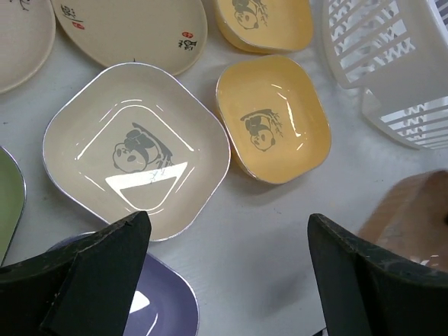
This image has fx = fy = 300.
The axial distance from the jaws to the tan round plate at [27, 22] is 19 centimetres.
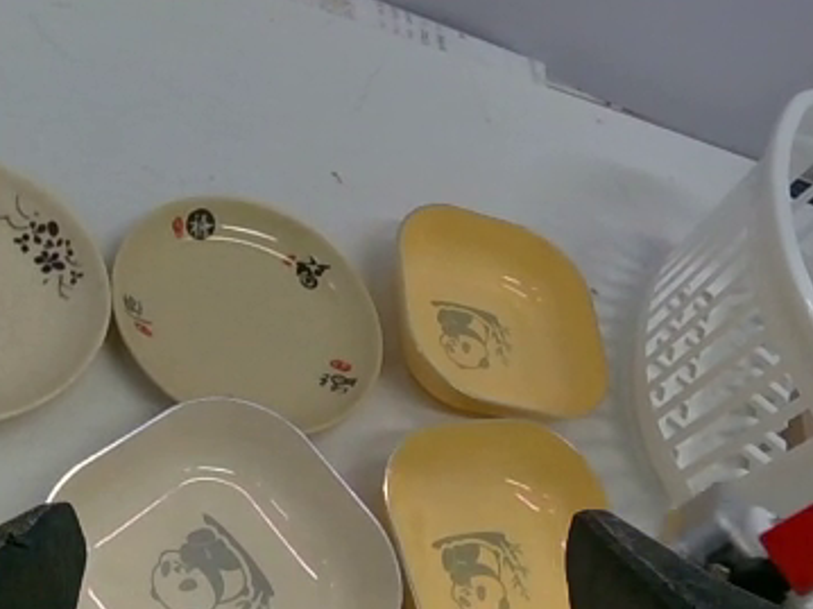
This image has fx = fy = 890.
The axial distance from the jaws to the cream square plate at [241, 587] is 12 centimetres.
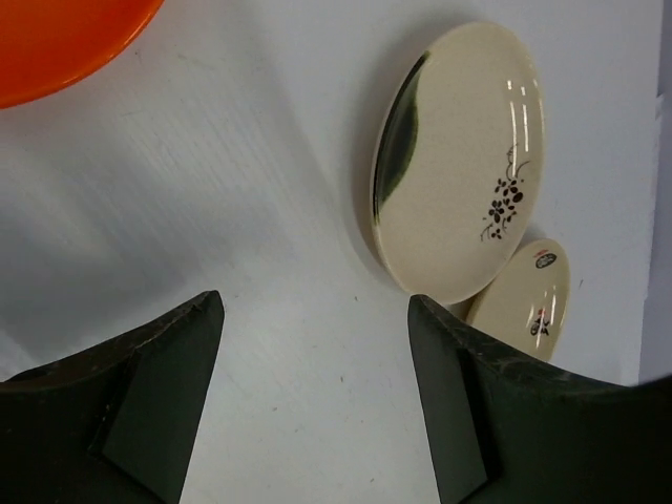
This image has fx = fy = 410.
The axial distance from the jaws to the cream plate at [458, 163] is 11 centimetres.
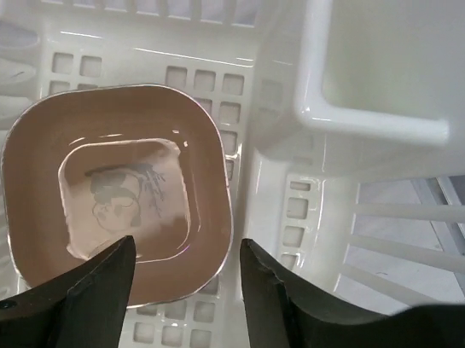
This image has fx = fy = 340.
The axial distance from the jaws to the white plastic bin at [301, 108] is 6 centimetres.
